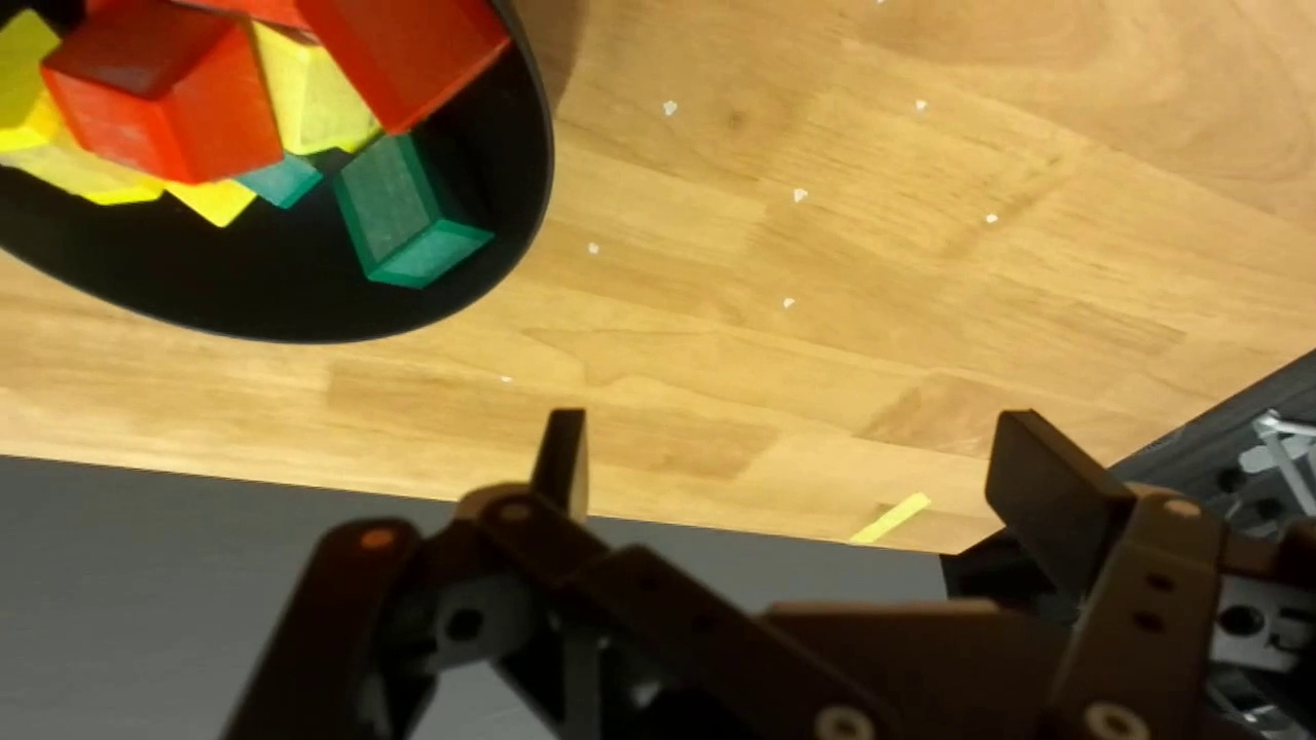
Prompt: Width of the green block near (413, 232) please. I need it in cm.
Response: My estimate is 3.5 centimetres.

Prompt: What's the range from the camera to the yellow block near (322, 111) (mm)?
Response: That's 221 millimetres.

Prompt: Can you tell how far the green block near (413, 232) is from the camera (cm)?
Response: Around 24.0 centimetres.

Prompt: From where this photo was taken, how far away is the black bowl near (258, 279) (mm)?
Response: Its depth is about 254 millimetres.

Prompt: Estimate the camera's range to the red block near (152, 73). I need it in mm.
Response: About 185 millimetres.

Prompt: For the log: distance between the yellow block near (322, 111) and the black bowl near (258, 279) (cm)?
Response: About 6.7 centimetres apart.

